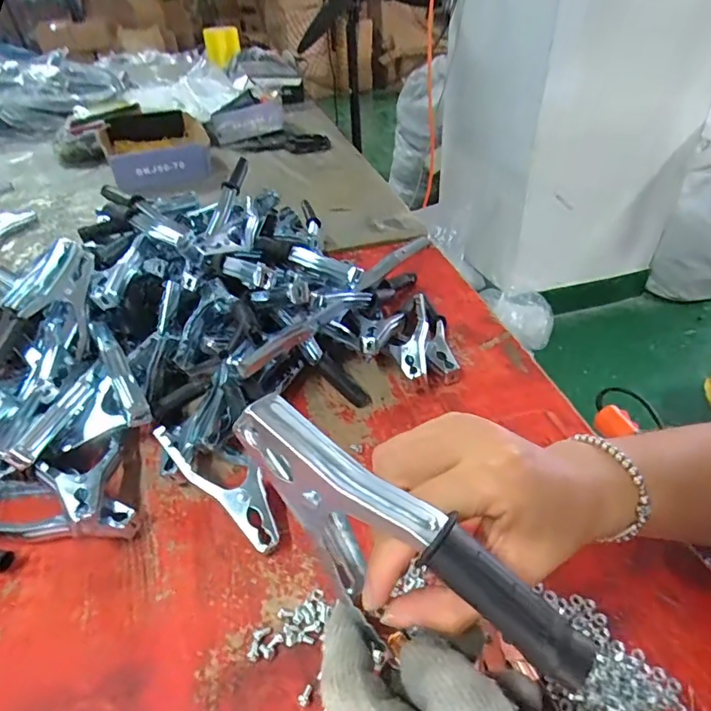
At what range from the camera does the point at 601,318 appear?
202.8 cm

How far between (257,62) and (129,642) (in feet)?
6.289

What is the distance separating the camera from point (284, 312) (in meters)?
0.501

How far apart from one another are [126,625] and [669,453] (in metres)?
0.369

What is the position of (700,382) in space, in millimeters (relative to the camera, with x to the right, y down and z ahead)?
(1252, 97, 1786)

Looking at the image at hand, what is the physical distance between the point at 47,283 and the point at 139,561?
314mm

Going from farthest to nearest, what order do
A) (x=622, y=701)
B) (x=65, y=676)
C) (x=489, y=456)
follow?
(x=65, y=676)
(x=622, y=701)
(x=489, y=456)

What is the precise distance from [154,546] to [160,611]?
0.055 m

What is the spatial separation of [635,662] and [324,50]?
229.4cm

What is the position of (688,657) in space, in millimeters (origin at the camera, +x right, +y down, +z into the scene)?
(212, 192, 313)

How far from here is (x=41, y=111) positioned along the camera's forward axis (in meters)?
1.414

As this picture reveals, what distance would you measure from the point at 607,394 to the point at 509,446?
2.421 feet

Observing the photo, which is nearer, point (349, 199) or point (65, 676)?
point (65, 676)

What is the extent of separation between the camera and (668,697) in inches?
11.53

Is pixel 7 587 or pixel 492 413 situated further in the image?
pixel 492 413

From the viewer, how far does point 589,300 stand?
2.047m

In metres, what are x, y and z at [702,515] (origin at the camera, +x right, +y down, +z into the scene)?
(0.199, 0.092, 0.282)

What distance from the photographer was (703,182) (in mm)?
1695

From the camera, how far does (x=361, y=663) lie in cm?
18.7

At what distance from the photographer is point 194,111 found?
1293 mm

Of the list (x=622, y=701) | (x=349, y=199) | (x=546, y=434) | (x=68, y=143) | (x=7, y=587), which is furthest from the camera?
(x=68, y=143)

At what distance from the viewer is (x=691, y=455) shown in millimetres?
282

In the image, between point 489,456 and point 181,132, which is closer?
point 489,456
